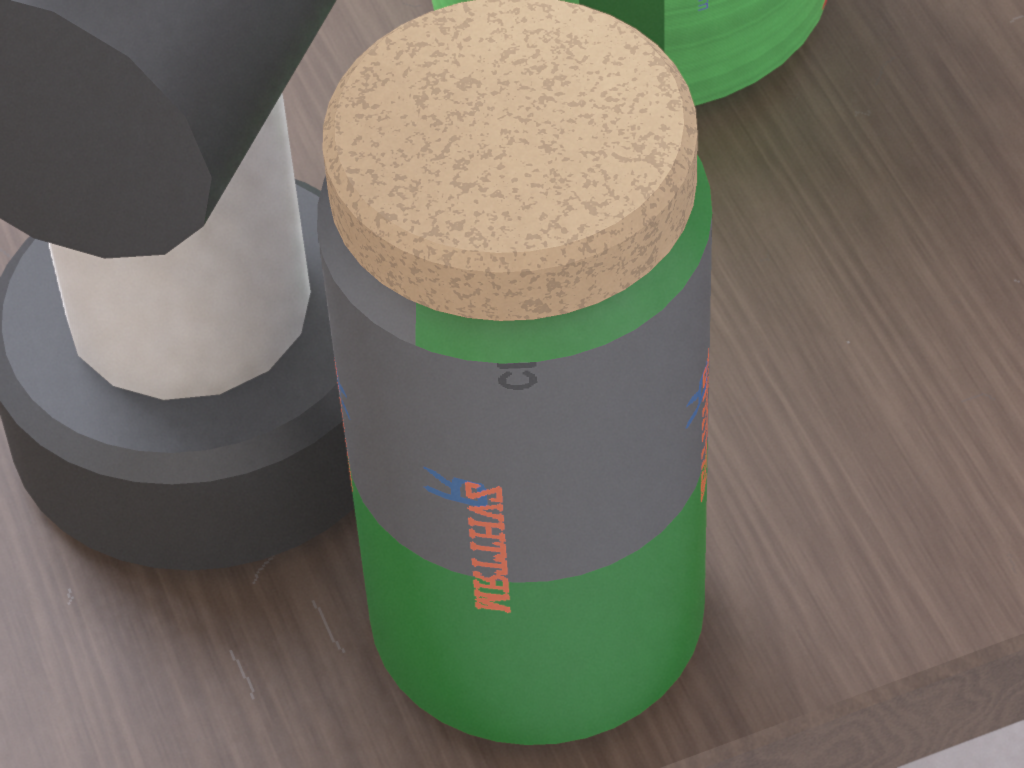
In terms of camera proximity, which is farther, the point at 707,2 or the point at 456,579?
the point at 707,2

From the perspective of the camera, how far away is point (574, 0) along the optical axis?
0.606 metres

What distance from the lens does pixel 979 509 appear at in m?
0.572

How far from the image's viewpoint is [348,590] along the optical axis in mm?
566

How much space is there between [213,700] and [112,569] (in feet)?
0.118

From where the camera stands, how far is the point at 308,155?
634mm

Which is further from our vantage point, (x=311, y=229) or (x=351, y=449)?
(x=311, y=229)

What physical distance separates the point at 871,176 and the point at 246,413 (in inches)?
5.96

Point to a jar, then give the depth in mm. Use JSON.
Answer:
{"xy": [522, 361], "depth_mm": 452}

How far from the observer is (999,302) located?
603mm

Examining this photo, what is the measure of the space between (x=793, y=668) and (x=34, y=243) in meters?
0.163

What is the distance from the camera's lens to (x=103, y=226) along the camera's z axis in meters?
0.499

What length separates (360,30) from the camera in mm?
656

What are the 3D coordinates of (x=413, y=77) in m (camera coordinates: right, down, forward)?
(-0.015, -0.046, 0.461)

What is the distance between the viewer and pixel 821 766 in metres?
0.558

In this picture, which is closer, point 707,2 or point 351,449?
point 351,449

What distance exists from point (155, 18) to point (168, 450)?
0.103m

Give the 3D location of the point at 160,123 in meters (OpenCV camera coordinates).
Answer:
(-0.054, -0.040, 0.472)
